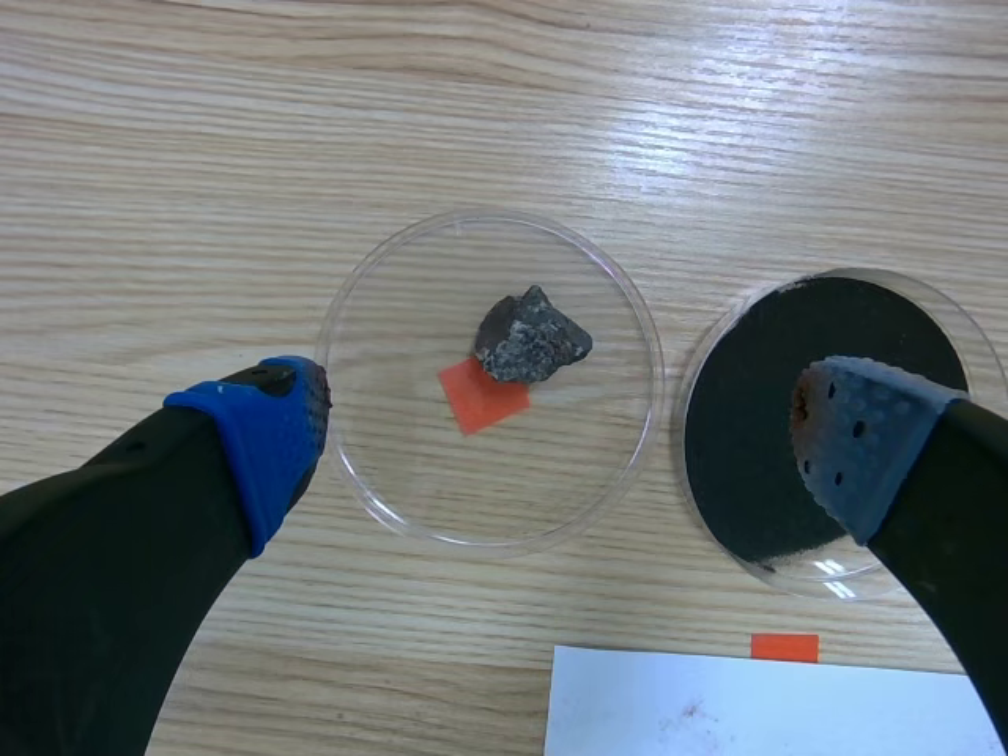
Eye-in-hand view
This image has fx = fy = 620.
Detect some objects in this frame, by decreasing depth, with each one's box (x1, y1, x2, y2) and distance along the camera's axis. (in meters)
- orange paper square: [751, 633, 819, 663]; 0.183 m
- white paper sheet: [545, 647, 1005, 756]; 0.182 m
- clear petri dish: [676, 269, 1008, 602]; 0.179 m
- orange paper square: [438, 358, 531, 435]; 0.177 m
- black powder: [684, 277, 967, 569]; 0.177 m
- clear petri dish: [315, 209, 663, 556]; 0.175 m
- dark gray rock: [474, 285, 592, 384]; 0.165 m

